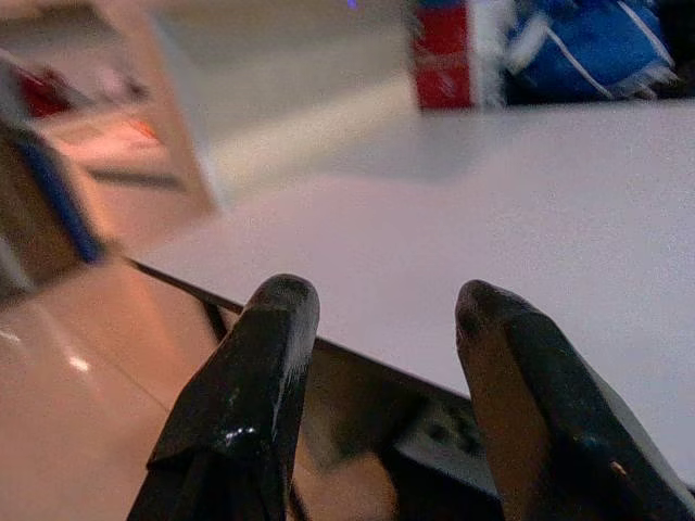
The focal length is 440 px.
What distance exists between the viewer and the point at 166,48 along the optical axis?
0.61 metres

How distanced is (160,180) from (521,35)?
2.497ft

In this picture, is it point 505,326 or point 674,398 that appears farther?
point 674,398

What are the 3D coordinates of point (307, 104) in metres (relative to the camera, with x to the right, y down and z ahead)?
(-0.080, -0.288, 0.820)

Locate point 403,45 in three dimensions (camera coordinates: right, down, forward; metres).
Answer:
(0.112, -0.462, 0.946)

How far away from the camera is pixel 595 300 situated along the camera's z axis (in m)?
0.33

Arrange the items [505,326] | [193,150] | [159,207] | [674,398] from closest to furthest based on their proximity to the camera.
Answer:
[505,326]
[674,398]
[193,150]
[159,207]

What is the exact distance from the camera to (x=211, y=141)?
69.0 centimetres

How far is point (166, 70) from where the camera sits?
613 millimetres

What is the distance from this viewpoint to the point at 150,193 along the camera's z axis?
850 mm

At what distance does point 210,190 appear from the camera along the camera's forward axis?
0.70m

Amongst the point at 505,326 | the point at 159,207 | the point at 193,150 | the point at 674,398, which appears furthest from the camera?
the point at 159,207

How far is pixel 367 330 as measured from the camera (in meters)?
0.36

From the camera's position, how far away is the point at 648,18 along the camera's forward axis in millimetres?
813

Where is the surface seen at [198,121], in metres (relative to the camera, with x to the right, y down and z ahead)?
(-0.231, -0.211, 0.668)

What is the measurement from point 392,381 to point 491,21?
0.86 metres

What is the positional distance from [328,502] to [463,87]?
36.98 inches

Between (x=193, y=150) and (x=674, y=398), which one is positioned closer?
(x=674, y=398)

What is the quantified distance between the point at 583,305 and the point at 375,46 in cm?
74.4

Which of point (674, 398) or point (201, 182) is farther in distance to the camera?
point (201, 182)

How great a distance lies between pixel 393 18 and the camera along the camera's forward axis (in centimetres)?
90.9

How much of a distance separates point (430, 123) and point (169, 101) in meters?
0.49

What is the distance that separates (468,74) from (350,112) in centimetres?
26.7
